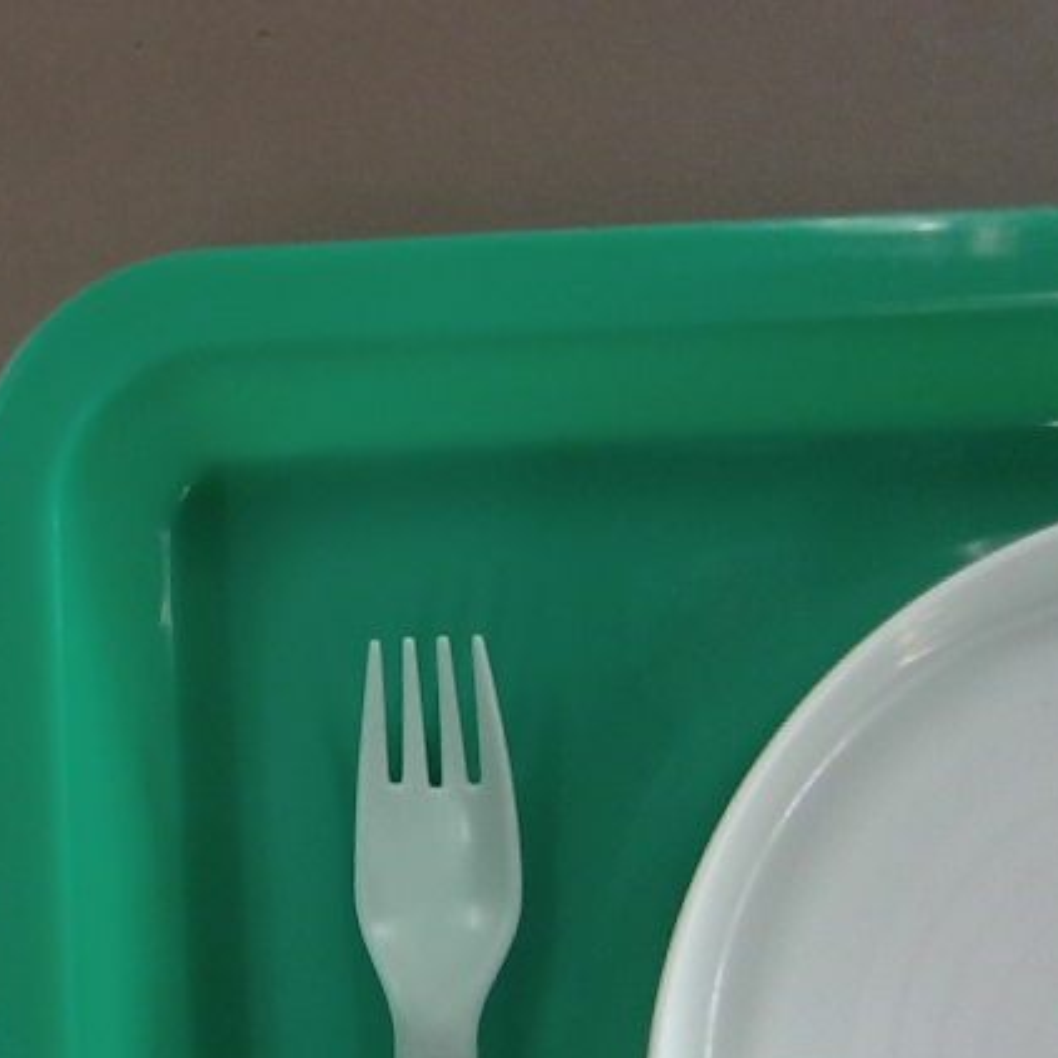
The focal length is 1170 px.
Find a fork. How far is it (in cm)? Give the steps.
Position in the image: (434, 846)
Endpoints: (359, 920), (517, 920)
Apparent span = 517 - 359 = 158 px
Real span ~ 2.5 cm
Depth = focal length * real span / apparent span = 1170 * 2.5 / 158 = 18.5 cm
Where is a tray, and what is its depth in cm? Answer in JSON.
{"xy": [668, 457], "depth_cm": 19.5}
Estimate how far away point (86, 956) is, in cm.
16.4
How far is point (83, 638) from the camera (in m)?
0.169
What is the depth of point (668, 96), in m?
0.204
